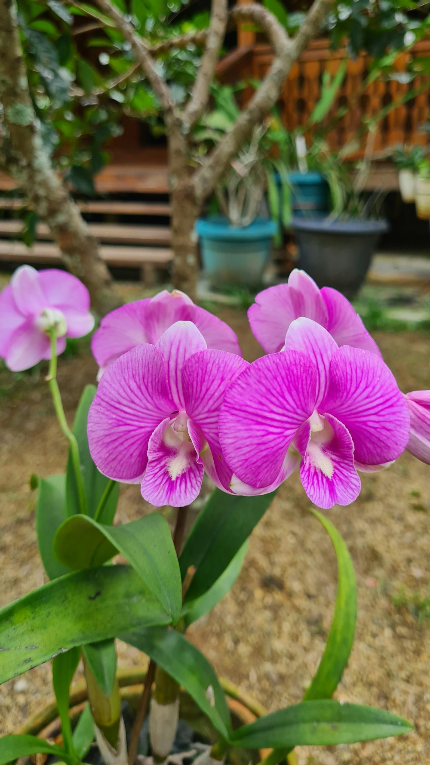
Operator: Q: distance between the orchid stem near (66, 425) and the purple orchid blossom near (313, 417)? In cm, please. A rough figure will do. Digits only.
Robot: 13
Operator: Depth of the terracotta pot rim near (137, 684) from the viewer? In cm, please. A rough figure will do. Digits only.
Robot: 35
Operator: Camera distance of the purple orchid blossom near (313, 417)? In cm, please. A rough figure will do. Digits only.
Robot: 21
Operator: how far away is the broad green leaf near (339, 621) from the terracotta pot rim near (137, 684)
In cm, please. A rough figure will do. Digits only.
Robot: 14
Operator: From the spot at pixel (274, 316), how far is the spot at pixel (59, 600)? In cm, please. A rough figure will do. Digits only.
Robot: 14
